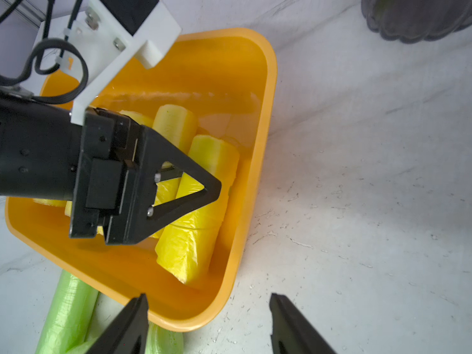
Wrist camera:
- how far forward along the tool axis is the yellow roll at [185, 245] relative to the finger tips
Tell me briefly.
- Looks like 0.091 m.
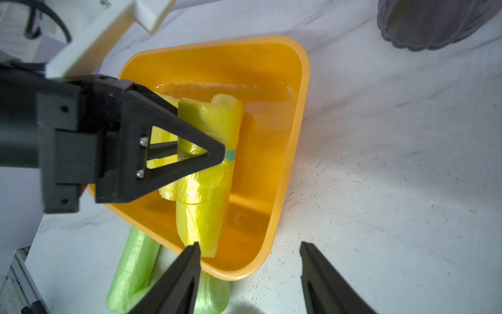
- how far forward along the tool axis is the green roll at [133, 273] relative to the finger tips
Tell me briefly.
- Looks like 0.094 m.
